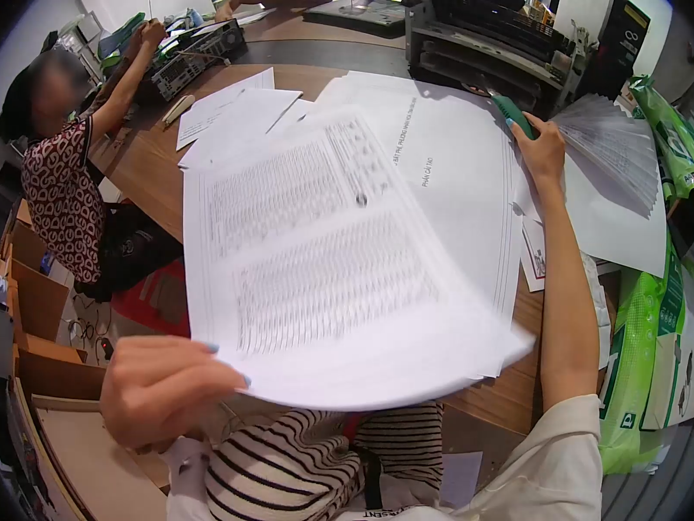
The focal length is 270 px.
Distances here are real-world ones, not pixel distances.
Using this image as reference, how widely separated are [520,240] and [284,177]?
303 mm

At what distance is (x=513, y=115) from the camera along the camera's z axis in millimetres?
294

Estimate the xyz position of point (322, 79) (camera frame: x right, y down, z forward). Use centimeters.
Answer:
(-4.6, -33.5, 41.2)

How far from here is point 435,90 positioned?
374 mm

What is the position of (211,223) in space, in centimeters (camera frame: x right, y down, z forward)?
(-18.3, -5.0, 32.8)

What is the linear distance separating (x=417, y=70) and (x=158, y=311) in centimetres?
129.7

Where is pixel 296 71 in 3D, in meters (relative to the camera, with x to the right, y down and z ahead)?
(-0.103, -0.382, 0.438)

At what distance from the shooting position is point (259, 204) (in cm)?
32.3

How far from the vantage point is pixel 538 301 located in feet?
0.79

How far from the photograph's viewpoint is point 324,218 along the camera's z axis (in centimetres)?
29.7

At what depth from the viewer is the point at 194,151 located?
0.39 metres

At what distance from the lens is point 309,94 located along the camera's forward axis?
1.306 ft

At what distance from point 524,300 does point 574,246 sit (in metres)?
0.09

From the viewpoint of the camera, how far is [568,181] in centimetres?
27.2

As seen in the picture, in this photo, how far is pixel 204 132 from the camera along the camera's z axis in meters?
0.41

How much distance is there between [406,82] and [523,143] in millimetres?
232

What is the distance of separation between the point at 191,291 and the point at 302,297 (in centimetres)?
15.6
